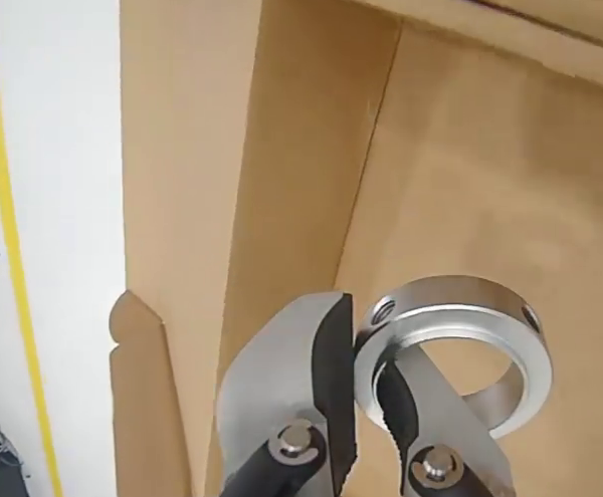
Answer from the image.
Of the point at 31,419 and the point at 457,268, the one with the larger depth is the point at 31,419.
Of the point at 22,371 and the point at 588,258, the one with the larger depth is the point at 22,371.
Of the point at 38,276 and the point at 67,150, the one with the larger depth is the point at 38,276.
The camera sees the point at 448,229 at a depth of 0.21 metres.
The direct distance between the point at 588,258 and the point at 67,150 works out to 1.65 metres.
